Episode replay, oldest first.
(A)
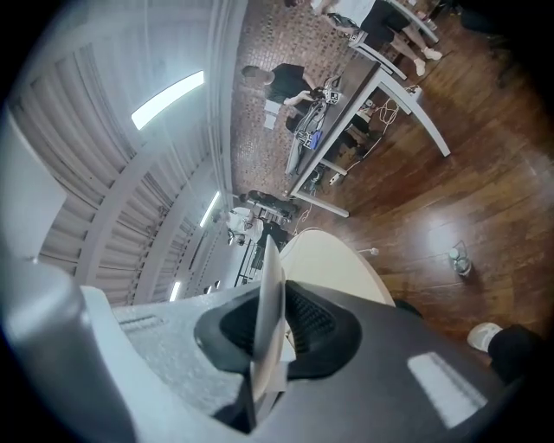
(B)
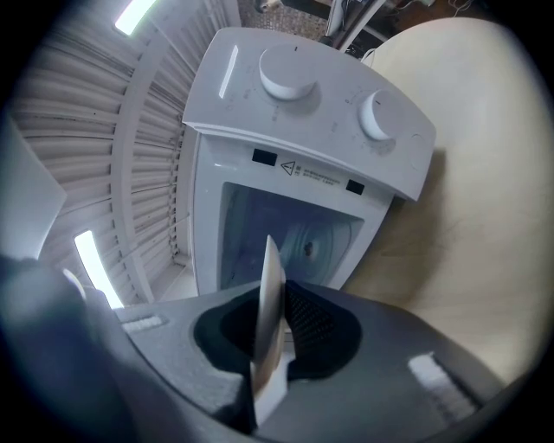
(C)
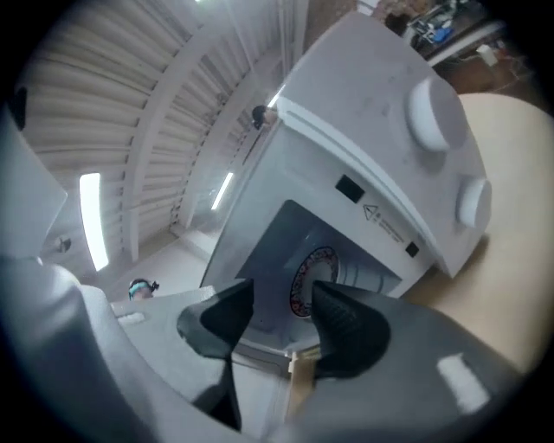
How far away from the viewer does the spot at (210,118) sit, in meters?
2.05 m
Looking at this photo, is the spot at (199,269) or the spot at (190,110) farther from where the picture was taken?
the spot at (199,269)
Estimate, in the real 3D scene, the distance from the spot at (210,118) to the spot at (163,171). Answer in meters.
1.36 m
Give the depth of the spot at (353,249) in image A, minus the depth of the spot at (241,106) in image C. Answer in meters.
-1.90 m
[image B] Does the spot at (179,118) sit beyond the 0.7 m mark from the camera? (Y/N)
Y
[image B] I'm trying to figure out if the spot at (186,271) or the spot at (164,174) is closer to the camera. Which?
the spot at (164,174)
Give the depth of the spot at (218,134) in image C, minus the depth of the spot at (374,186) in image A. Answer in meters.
1.20 m
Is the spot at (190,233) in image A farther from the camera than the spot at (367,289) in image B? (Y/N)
Y
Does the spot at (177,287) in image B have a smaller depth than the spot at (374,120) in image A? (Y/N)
N
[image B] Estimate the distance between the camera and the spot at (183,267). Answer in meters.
2.81 m
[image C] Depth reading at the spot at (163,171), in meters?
1.78 m
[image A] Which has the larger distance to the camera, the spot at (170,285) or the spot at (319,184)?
the spot at (170,285)
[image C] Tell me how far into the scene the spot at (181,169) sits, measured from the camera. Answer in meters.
2.19 m
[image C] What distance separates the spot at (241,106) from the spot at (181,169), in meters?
1.77 m
